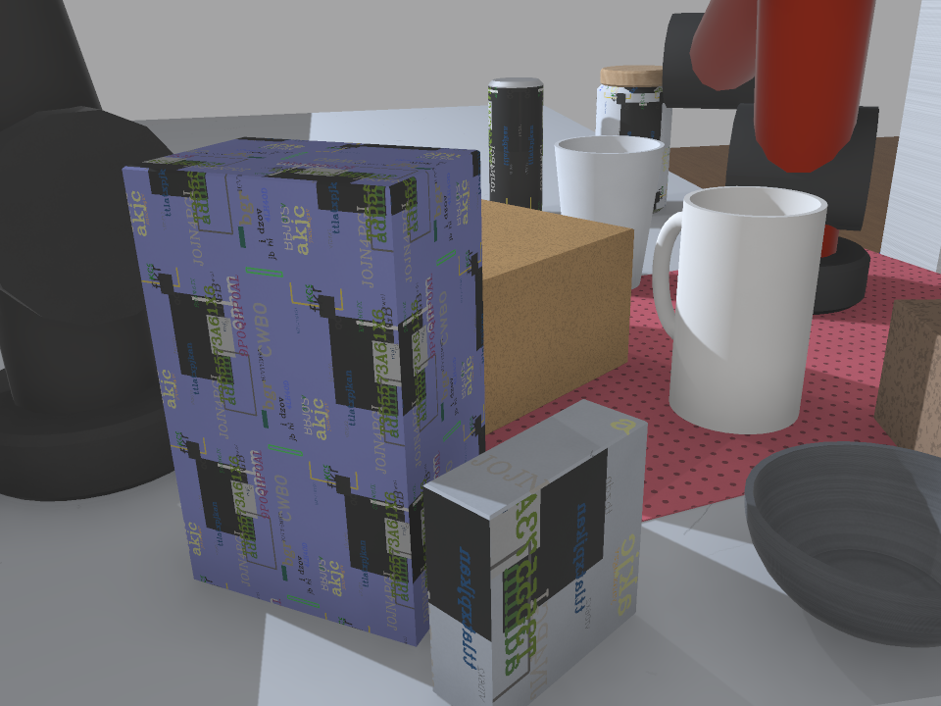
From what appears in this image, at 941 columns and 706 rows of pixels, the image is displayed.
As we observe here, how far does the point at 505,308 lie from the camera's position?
0.442 m

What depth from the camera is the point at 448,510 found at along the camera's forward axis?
25.7 cm

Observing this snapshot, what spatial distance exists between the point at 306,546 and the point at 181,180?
0.135m

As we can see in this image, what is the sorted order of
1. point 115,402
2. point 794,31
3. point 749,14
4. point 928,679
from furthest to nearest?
point 749,14 → point 794,31 → point 115,402 → point 928,679

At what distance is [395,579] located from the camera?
11.99 inches

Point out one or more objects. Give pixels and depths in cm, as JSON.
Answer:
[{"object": "box", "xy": [533, 554], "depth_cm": 26.5}, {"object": "cup", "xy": [611, 183], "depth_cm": 62.2}]

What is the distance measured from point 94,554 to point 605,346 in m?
0.295

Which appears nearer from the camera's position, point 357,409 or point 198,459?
point 357,409

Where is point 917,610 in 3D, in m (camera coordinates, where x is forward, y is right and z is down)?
(0.273, 0.140, 0.080)

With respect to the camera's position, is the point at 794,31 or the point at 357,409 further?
the point at 794,31

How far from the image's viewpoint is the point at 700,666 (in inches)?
11.89

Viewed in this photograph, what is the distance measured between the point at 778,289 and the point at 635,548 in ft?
0.570

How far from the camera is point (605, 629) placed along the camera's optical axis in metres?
0.312

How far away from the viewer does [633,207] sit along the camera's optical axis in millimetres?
634

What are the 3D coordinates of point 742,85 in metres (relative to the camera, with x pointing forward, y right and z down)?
(0.767, 0.238, -0.234)

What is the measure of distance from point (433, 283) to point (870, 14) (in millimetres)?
366

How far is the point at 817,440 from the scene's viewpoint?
17.54 inches

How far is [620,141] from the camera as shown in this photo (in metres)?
0.681
